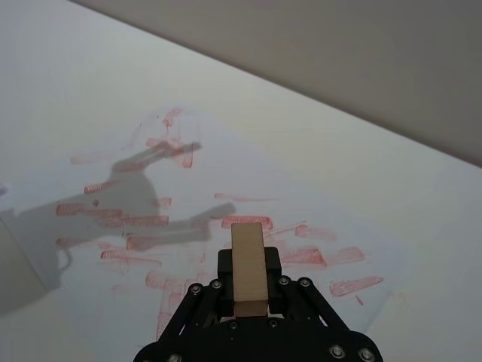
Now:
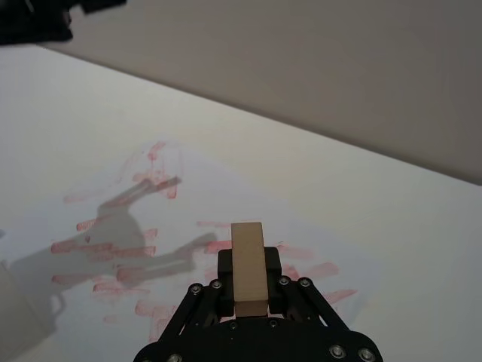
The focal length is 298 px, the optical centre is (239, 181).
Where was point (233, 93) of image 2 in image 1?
[255, 63]
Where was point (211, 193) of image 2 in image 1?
[229, 165]
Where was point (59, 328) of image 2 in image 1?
[63, 294]
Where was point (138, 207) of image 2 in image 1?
[151, 174]
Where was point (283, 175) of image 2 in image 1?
[307, 152]
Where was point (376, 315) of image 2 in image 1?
[404, 306]
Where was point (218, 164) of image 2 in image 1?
[238, 135]
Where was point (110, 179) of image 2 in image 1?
[121, 142]
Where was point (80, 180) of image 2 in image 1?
[89, 141]
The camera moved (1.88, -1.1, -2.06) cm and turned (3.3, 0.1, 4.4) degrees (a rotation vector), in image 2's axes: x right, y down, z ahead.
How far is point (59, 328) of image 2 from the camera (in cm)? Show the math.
In image 1: (63, 294)
Lens distortion: small
Corrected for the turn = (63, 294) rotated by (-3.3, -0.1, -4.4) degrees = (68, 328)
Parallax in x = 68 - 59 = 9 px, too small to triangulate
Estimated depth: about 21.5 cm
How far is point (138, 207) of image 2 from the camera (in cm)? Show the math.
In image 1: (151, 174)
Lens distortion: small
Corrected for the turn = (151, 174) rotated by (-3.3, -0.1, -4.4) degrees = (151, 198)
Parallax in x = 151 - 138 = 13 px
Pixels from centre = 151 - 239 = -88 px
Depth = (focal length * move right - pixels from centre * move ahead) / parallax = (298 * 1.88 - (-88) * (-2.06)) / 13 = (560.24 - 181.28) / 13 = 378.96 / 13 = 29.2 cm
